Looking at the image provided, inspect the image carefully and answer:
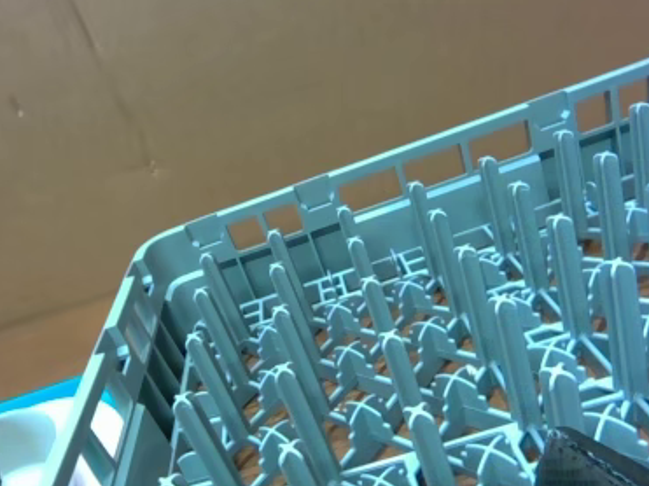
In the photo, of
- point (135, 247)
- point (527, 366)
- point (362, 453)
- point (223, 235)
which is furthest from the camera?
point (135, 247)

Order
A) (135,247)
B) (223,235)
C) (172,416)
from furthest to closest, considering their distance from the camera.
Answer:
(135,247)
(223,235)
(172,416)

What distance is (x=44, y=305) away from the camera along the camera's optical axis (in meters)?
0.64

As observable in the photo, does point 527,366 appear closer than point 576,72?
Yes

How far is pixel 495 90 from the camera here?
58.1 centimetres

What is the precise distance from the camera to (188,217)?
611 mm

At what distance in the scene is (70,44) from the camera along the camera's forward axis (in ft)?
1.72

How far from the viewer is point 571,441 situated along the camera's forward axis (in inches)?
3.56

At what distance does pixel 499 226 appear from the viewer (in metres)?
0.46

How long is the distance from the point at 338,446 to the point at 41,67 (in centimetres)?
45.3

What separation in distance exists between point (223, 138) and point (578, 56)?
1.167ft

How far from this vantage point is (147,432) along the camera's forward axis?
13.13 inches

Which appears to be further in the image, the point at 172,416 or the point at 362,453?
the point at 172,416

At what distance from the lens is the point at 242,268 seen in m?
0.48

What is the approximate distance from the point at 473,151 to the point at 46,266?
1.550 feet

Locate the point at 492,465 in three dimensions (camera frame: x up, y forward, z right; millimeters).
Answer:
(-103, 268, 76)

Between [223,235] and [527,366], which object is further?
[223,235]

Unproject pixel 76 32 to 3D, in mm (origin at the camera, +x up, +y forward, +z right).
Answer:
(202, 521, -238)

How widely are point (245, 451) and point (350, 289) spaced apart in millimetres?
173

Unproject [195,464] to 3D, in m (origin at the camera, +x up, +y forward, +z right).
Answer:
(-0.127, 0.319, -0.075)

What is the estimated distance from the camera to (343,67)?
1.833ft

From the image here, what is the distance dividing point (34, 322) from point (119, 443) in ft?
1.36

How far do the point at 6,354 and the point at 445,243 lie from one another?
48.8 centimetres
